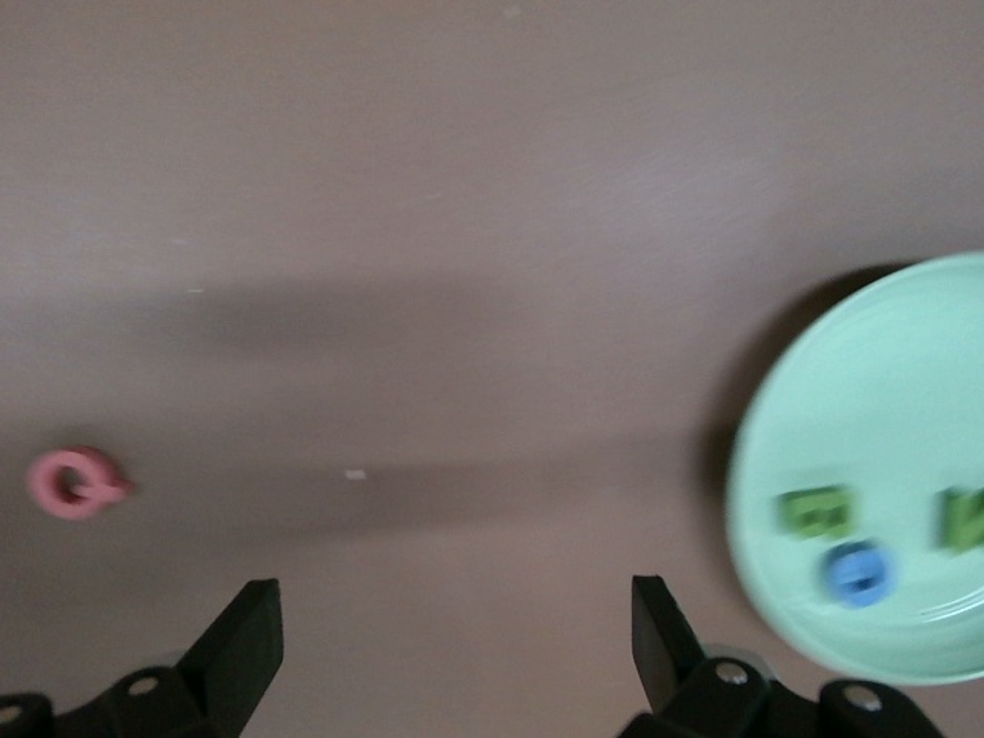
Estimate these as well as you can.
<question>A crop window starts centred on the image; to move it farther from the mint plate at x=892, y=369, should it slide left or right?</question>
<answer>left</answer>
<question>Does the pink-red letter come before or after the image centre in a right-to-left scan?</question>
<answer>after</answer>
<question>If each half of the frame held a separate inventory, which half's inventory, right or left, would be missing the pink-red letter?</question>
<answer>right</answer>
